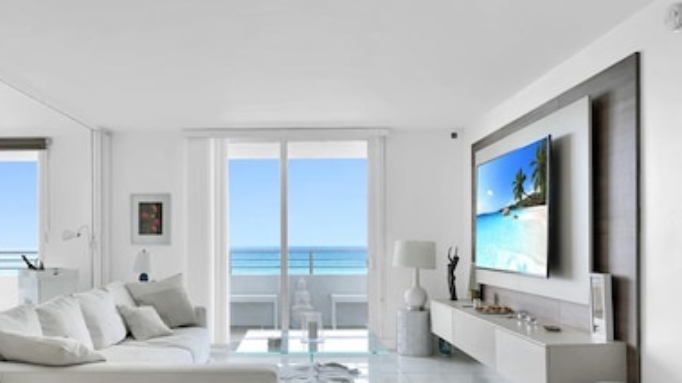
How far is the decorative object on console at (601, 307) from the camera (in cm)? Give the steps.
Endpoints: (600, 272), (603, 341)
Physical size: about 38.7 cm
Size in pixels = sqrt((603 - 600)^2 + (341 - 272)^2) = 69 px
Focal length: about 600 px
Depth = focal length * physical size / size in pixels = 600 * 38.7 / 69 = 336.5 cm
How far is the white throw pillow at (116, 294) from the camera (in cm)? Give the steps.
Endpoints: (110, 282), (133, 307)
Physical size: about 30.1 cm
Size in pixels = sqrt((133 - 110)^2 + (307 - 282)^2) = 34 px
Depth = focal length * physical size / size in pixels = 600 * 30.1 / 34 = 531.2 cm
